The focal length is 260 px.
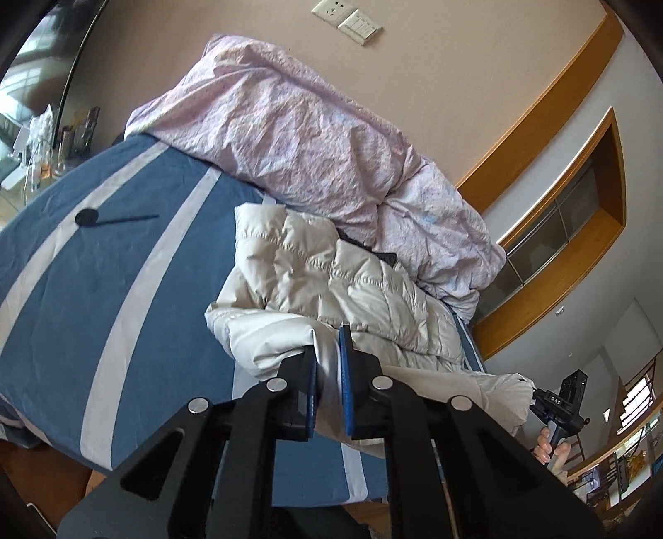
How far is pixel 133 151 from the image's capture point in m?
0.313

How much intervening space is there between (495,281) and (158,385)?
5.957ft

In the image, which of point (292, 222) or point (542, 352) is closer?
point (292, 222)

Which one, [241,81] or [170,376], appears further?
[241,81]

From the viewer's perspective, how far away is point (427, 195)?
2.086ft

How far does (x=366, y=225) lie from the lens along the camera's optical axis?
0.594 metres

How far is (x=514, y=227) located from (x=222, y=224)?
3.422 feet

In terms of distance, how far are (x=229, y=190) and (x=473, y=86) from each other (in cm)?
73.5

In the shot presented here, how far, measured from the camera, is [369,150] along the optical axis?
547mm

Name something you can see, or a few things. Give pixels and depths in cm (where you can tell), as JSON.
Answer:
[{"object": "bunched pink duvet", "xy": [315, 145], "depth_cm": 48.3}, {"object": "cream puffer jacket", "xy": [332, 286], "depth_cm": 36.6}, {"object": "bed", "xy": [83, 299]}]

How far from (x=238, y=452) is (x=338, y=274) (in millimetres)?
343

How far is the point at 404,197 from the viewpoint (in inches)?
25.39

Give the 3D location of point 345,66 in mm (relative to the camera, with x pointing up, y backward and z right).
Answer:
(521, -502, 38)

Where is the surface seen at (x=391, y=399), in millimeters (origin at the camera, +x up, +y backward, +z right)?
(-39, -68, 18)

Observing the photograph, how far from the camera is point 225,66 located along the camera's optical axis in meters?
0.374

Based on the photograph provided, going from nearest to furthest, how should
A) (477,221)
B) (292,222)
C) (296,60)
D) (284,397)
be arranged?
(284,397) → (292,222) → (296,60) → (477,221)

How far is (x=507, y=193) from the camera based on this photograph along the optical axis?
74.6 cm

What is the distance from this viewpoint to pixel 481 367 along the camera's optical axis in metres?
0.718
